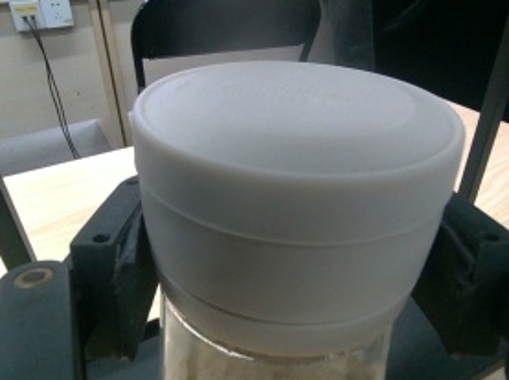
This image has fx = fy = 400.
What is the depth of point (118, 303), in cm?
7.0
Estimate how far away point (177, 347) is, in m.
0.08
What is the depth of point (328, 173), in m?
0.05
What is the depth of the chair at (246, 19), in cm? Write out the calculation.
Actual span ≈ 46.8 cm
Opposite edges: (130, 41), (318, 7)
Span in the image = √((318 - 130)² + (41 - 7)²) = 191 px
Distance = focal length × actual span / span in the image = 400 × 46.8 / 191 = 98.0 cm
